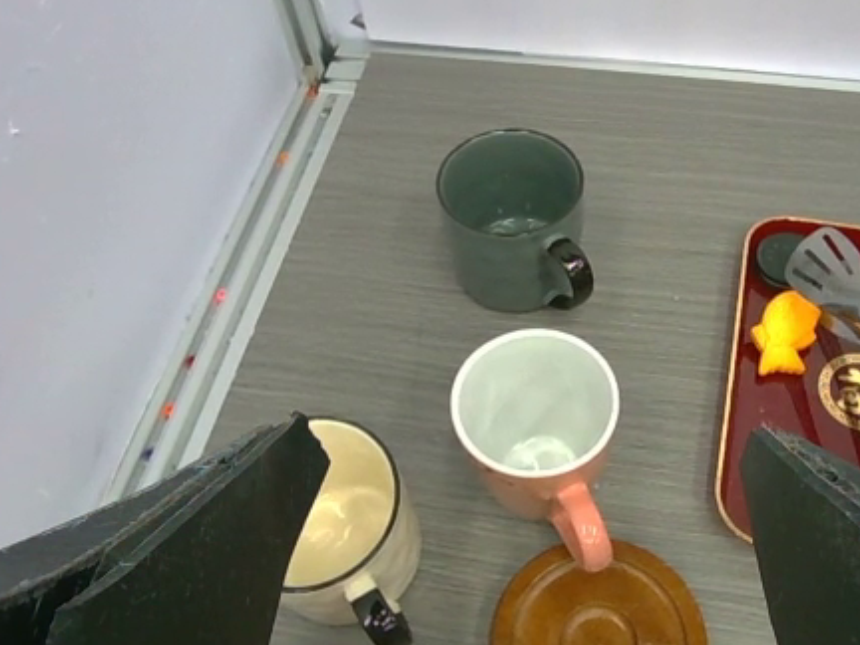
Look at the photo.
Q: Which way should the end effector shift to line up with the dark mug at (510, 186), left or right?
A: Left.
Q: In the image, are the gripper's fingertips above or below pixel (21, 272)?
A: The gripper's fingertips appear below pixel (21, 272) in the image.
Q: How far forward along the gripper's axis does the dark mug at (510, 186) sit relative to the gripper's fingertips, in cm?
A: About 34.1cm, forward only.
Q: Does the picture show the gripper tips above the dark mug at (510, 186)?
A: No.
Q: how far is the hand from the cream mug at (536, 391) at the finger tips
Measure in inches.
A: My estimate: 11.0in.
